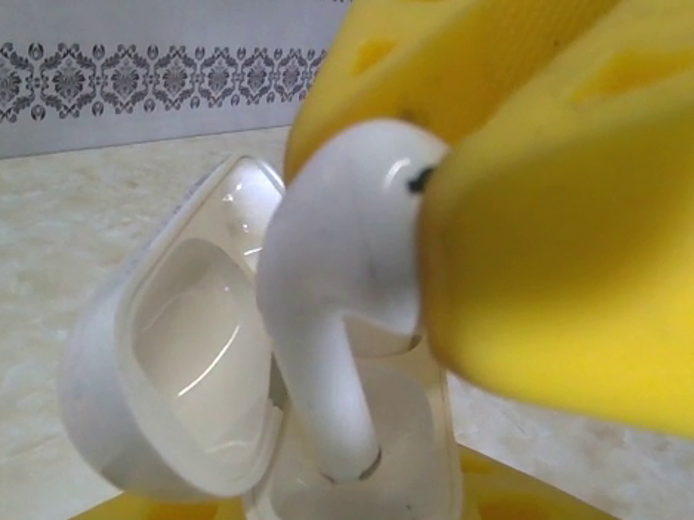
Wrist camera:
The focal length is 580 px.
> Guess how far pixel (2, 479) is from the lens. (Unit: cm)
approx. 27 cm
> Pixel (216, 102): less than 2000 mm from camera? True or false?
true
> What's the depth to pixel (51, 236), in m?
approx. 0.45 m
